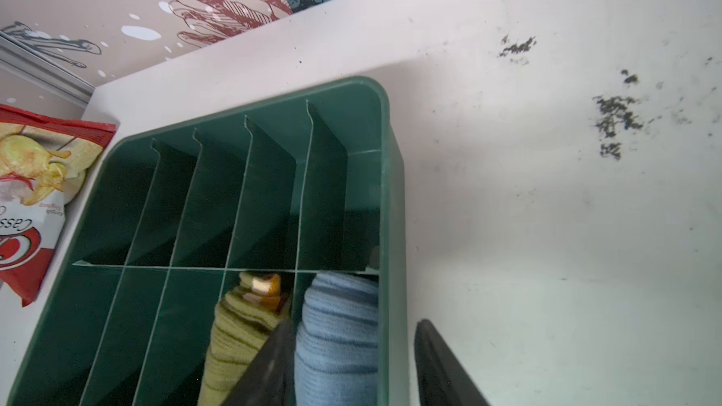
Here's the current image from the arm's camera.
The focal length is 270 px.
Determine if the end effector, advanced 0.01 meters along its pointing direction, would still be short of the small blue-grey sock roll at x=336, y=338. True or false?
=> true
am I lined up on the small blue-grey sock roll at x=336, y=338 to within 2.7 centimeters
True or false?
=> false
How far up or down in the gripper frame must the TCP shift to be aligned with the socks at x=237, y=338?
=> 2.1 inches down
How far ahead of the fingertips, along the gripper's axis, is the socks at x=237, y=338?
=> about 1.4 inches
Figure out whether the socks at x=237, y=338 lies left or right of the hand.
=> left
